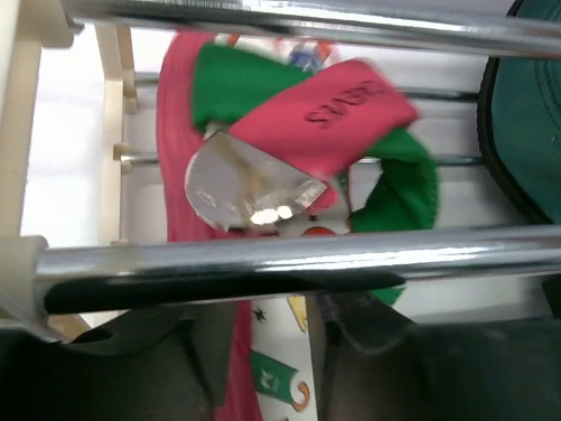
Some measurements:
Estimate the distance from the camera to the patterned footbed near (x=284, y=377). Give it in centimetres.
17.9 centimetres
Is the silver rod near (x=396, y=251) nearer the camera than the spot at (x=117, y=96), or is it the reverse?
The silver rod near (x=396, y=251)
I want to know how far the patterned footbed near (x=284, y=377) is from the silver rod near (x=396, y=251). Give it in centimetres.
11.3 centimetres
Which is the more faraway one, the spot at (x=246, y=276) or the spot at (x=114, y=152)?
The spot at (x=114, y=152)
